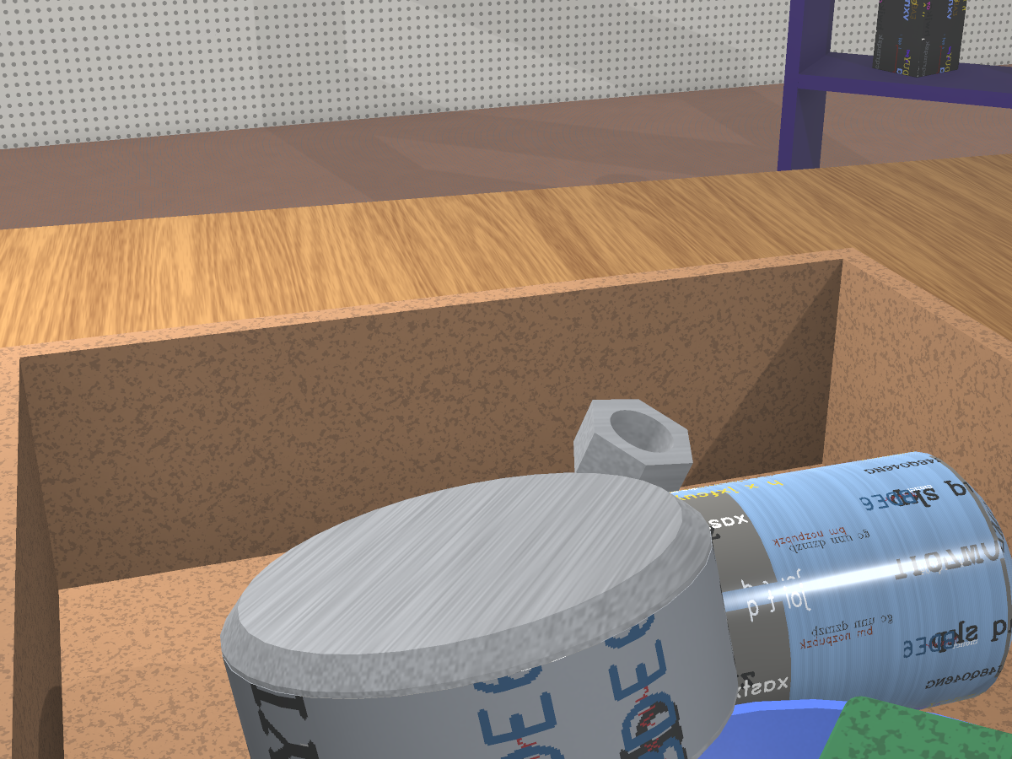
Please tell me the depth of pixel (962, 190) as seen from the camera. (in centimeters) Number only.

75.4

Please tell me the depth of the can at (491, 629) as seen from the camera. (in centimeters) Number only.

19.8

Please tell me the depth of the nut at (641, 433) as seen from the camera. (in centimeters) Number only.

34.6

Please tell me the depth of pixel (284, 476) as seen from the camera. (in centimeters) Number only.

39.5

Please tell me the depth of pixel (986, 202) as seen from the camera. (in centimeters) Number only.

73.3

